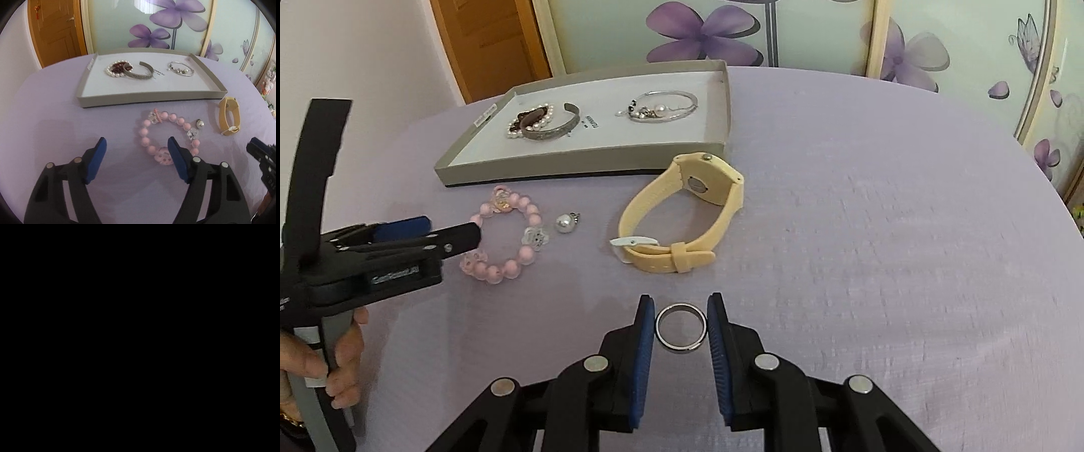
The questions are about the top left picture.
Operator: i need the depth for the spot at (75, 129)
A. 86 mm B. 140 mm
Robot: B
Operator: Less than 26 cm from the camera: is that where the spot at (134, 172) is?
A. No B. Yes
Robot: B
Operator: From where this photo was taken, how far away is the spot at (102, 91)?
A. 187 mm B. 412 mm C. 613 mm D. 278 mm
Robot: A
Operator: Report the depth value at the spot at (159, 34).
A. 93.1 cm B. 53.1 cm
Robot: B
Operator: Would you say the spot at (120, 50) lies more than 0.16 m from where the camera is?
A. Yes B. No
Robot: A
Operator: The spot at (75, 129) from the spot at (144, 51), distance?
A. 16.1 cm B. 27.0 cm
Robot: B
